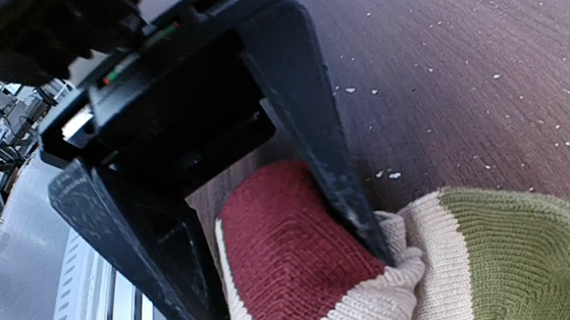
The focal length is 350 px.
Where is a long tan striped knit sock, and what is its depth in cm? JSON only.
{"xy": [320, 312], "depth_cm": 7.2}
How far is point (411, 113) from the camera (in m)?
0.150
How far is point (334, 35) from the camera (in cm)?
21.6
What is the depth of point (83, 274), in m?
0.222
